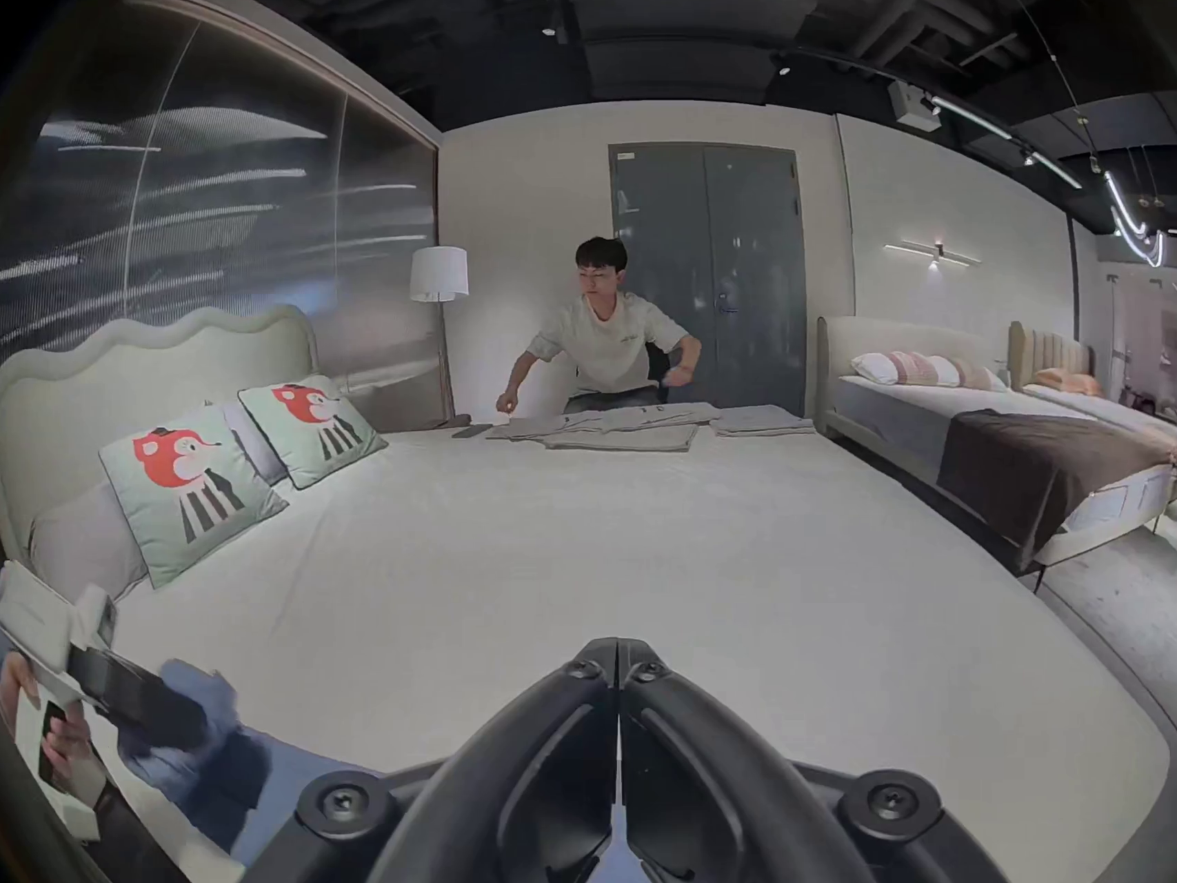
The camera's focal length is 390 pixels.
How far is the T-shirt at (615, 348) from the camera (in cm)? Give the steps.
Real size: about 49.6 cm
Endpoints: (566, 305), (649, 378)
Apparent size = sqrt((649 - 566)^2 + (378 - 305)^2) = 111 px
Distance = focal length * real size / apparent size = 390 * 49.6 / 111 = 174.3 cm
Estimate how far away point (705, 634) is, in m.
0.371
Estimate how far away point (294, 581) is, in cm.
44.9
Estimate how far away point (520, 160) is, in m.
2.325
